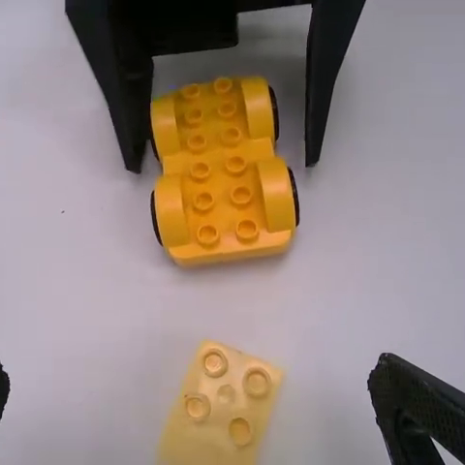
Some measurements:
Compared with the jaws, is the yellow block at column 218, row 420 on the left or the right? right
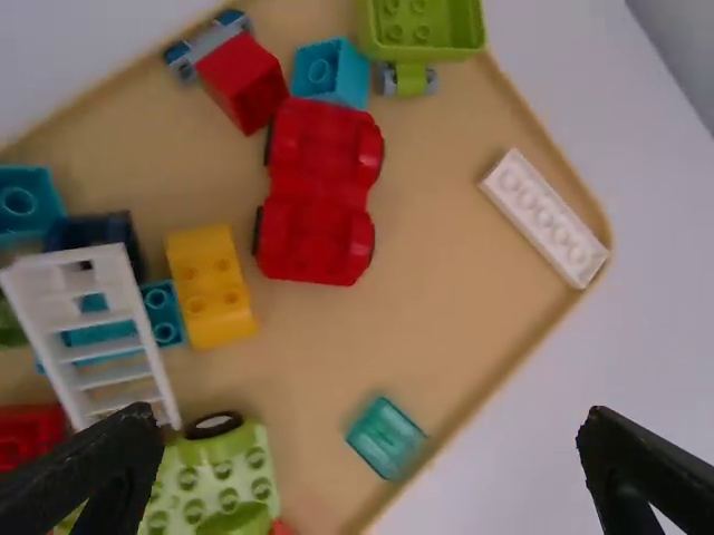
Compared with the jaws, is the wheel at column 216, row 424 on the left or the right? left
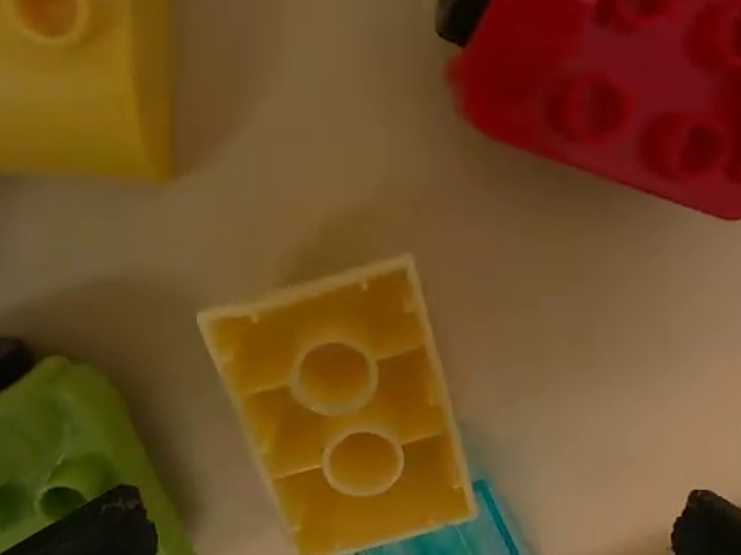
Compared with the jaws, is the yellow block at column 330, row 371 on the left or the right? left
